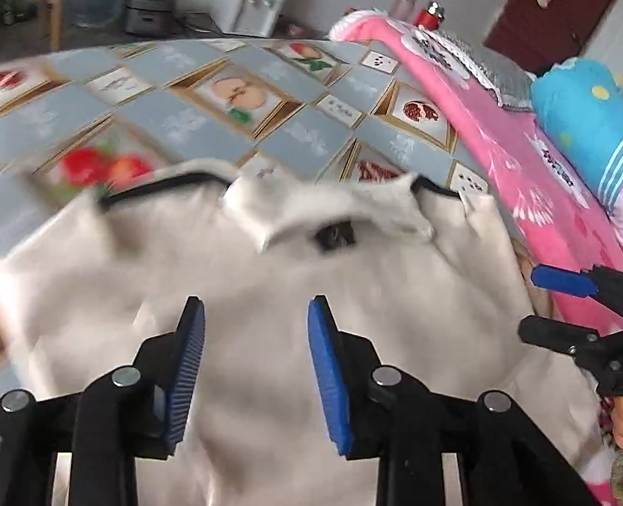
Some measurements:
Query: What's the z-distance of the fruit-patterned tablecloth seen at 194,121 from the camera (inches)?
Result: 14.2 in
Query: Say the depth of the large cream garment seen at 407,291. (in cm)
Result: 31.7 cm
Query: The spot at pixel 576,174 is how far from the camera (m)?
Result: 0.849 m
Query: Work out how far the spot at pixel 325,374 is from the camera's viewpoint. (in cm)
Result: 9.4 cm
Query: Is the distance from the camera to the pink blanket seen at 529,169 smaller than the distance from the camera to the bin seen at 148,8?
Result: yes
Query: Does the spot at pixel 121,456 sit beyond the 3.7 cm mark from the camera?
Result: yes
